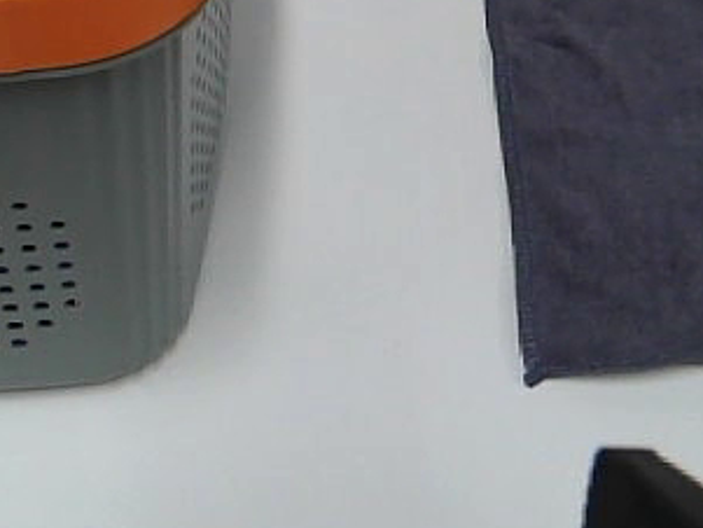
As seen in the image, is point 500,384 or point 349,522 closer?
point 349,522

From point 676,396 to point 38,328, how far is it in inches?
9.29

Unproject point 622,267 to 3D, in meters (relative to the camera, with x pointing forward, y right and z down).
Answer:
(0.484, 0.109, 0.001)

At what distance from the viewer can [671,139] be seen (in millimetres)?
537

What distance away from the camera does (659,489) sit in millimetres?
110

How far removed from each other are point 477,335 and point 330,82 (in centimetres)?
15.9

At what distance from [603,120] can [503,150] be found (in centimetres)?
5.1

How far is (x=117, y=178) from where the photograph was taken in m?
0.336

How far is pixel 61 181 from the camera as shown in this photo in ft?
1.080

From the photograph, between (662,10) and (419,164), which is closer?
(419,164)

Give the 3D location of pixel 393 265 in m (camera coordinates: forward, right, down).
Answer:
(0.479, 0.017, 0.000)

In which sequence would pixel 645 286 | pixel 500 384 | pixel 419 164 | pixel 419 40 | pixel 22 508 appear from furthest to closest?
pixel 419 40, pixel 419 164, pixel 645 286, pixel 500 384, pixel 22 508

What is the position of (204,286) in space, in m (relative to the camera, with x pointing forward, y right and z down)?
(0.464, -0.060, 0.009)

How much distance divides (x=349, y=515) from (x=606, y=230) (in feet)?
0.571

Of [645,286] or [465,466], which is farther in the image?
[645,286]

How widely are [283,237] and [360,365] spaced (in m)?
0.071

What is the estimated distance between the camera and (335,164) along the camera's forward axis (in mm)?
515

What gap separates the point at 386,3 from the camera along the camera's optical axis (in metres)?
0.594

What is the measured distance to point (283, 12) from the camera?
0.584m

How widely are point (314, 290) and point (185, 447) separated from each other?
0.088 m

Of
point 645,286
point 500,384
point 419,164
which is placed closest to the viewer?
point 500,384

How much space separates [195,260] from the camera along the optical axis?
44.8 cm

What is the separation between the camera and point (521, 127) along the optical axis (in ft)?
1.759
